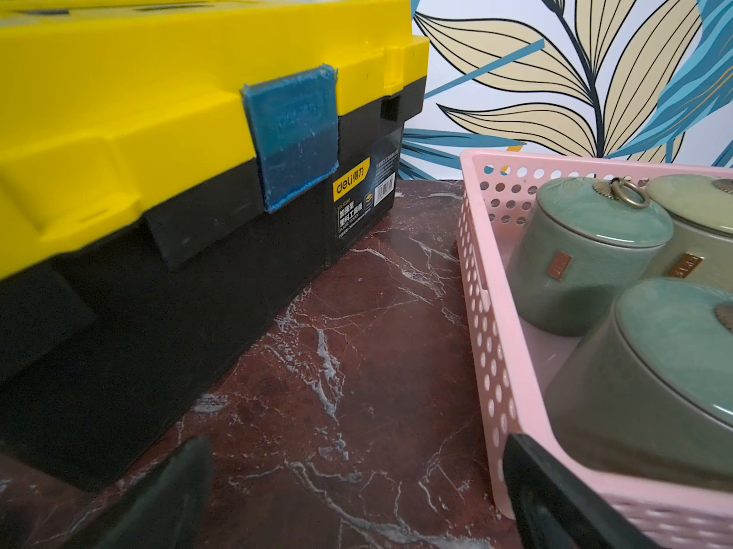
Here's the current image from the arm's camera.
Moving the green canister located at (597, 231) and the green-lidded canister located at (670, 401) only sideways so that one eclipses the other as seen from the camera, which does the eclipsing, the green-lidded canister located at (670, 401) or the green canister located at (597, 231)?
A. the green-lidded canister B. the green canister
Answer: A
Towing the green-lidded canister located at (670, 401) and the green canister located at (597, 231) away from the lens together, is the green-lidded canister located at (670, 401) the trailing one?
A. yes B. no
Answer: A
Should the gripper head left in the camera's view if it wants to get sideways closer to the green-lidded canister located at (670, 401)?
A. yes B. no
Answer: B
